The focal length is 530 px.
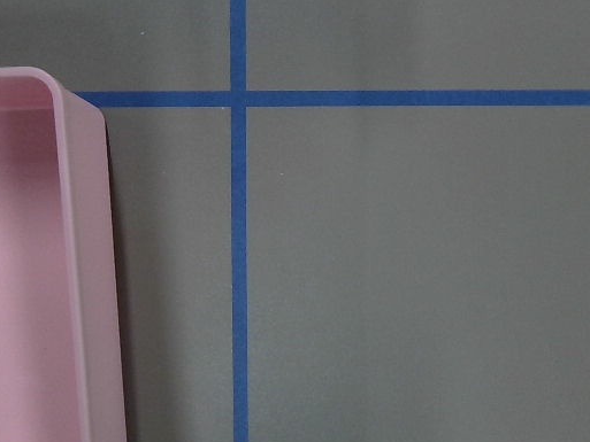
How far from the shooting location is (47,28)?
323mm

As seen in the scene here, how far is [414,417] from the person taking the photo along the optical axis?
1.243 ft

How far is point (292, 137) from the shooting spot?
0.345 m

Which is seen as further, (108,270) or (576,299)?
(576,299)

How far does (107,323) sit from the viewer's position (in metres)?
0.311

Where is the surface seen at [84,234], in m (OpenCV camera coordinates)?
(-0.106, 0.007, 0.265)

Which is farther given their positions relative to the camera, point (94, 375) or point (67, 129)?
point (94, 375)

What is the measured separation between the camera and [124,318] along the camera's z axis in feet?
1.159

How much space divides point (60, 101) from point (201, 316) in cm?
17.7

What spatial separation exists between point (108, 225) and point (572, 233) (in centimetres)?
30.6

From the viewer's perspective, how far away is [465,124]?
35.2 cm

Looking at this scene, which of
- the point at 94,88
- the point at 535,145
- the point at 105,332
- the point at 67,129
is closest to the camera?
the point at 67,129

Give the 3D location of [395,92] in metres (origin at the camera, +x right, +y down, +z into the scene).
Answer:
(0.065, -0.084, 0.346)

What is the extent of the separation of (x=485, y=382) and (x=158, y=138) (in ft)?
0.913

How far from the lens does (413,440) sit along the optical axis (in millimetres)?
381

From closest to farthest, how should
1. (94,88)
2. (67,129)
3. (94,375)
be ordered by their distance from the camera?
1. (67,129)
2. (94,375)
3. (94,88)

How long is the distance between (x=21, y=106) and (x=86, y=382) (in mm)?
178

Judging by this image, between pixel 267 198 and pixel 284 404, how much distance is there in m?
0.143

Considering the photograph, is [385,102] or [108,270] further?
[385,102]

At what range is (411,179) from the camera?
0.355 metres

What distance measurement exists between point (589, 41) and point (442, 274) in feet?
0.589

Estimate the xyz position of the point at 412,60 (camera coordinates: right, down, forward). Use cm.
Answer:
(7.6, -10.4, 34.4)

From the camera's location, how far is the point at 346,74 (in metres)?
0.342
